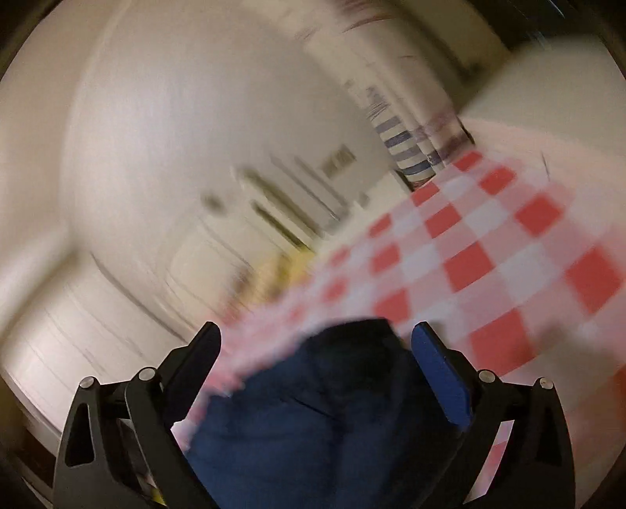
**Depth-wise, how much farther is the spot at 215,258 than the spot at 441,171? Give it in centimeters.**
102.9 cm

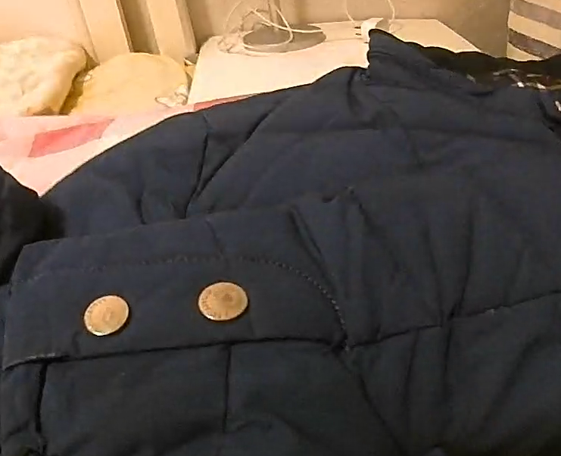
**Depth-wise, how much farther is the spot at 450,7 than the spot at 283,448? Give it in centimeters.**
80.1 cm

